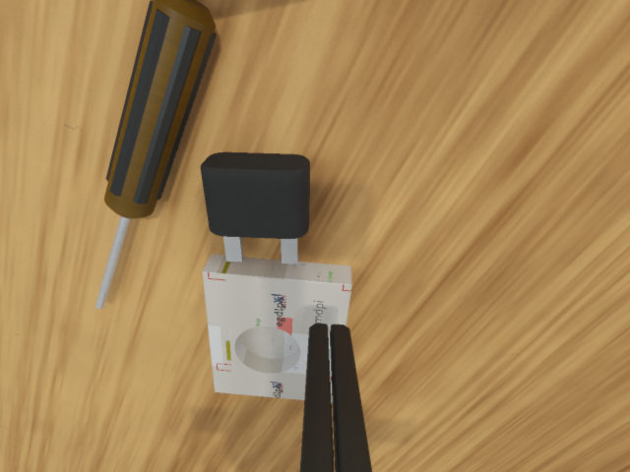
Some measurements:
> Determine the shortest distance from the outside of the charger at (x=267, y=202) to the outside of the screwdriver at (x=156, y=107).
Roughly 1.0 centimetres.
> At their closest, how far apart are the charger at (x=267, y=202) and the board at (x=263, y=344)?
Roughly 0.5 centimetres.
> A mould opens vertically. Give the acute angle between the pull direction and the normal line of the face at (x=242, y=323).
Roughly 0 deg.
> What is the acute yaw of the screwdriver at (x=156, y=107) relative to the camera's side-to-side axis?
Roughly 63 deg.
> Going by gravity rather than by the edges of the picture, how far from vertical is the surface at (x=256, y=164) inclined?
Roughly 1 deg.
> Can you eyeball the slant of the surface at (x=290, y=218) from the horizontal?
Roughly 8 deg.
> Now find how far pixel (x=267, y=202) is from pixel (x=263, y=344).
Roughly 8.4 centimetres.
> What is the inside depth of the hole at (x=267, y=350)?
Roughly 0.9 centimetres.
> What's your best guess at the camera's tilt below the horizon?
Roughly 59 deg.
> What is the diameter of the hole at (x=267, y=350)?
Roughly 3.0 centimetres.
